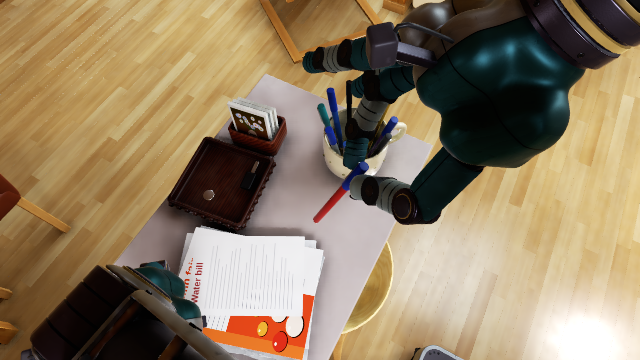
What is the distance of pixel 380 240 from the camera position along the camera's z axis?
791mm

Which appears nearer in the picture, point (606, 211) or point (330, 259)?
point (330, 259)

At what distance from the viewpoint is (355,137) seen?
17.61 inches

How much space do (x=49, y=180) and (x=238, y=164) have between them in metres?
1.79

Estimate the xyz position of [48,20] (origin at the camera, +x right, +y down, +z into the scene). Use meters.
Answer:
(-1.846, -1.085, 2.686)

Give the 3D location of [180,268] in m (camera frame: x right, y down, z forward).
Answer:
(-0.263, 0.167, 0.744)

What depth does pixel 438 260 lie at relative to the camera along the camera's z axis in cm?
190.9

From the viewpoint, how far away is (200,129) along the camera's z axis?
226.8cm

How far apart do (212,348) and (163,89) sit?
8.128 feet

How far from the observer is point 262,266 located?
73.9cm

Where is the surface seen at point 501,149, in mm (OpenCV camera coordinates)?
(129, -22, 280)

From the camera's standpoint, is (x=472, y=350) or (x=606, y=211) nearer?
(x=472, y=350)

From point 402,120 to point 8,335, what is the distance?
7.159 feet

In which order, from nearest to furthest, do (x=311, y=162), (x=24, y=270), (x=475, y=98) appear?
(x=475, y=98) → (x=311, y=162) → (x=24, y=270)

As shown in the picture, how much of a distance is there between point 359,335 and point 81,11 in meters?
2.77

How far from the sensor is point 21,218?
2.02 m

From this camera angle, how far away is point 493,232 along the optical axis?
1972 millimetres

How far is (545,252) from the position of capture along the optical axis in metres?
1.92

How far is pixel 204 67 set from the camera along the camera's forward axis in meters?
2.48

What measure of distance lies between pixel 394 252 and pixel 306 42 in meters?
1.48

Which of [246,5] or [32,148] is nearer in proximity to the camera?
[32,148]

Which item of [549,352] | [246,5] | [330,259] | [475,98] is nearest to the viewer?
[475,98]

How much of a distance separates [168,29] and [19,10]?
108.5cm
